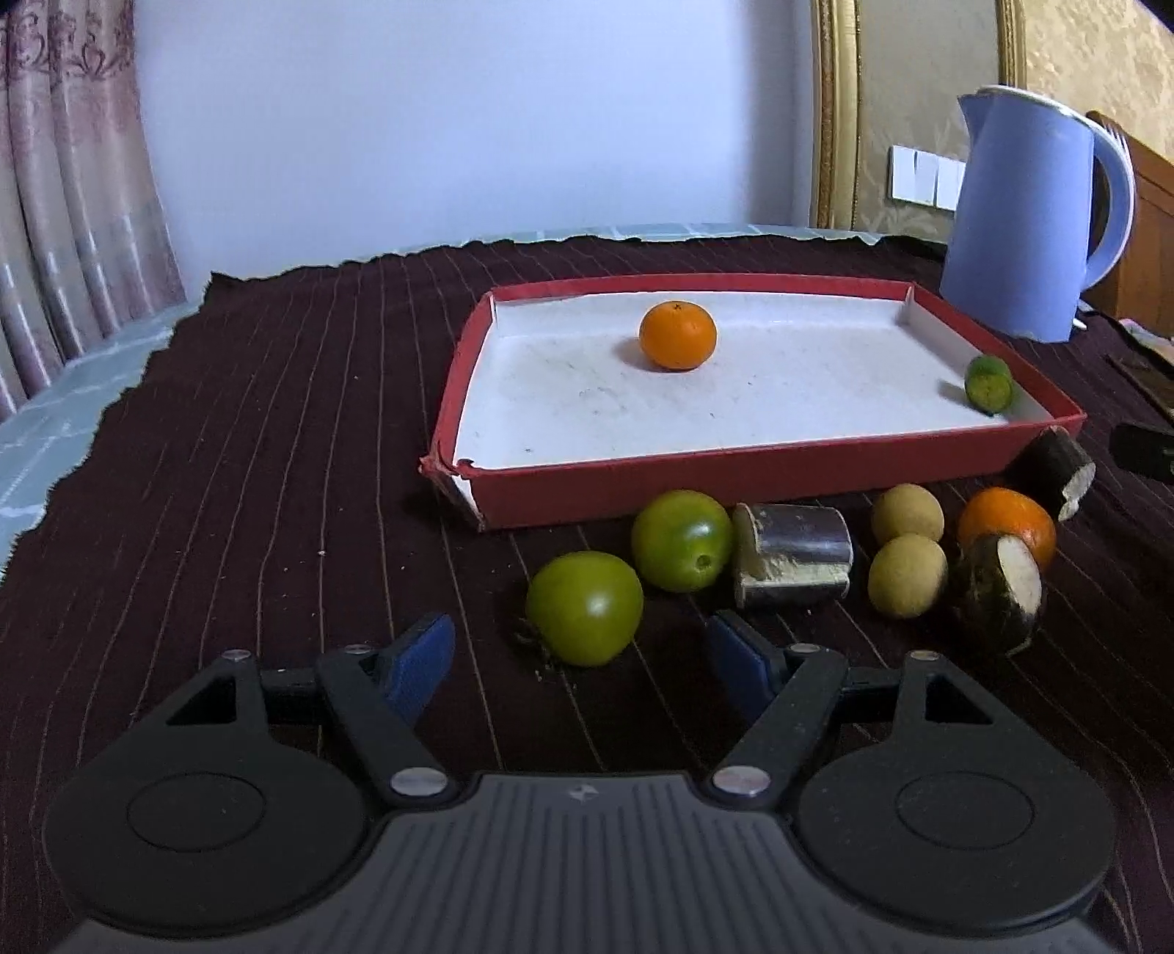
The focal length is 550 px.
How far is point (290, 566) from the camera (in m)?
0.192
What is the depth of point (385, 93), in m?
0.687
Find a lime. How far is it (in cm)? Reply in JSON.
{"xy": [988, 376], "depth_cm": 24.1}
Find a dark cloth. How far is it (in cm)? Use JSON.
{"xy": [250, 501], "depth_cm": 22.6}
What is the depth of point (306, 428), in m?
0.274
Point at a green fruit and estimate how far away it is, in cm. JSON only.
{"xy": [585, 601], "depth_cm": 14.6}
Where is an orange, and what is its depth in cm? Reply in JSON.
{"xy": [679, 332], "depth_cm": 28.3}
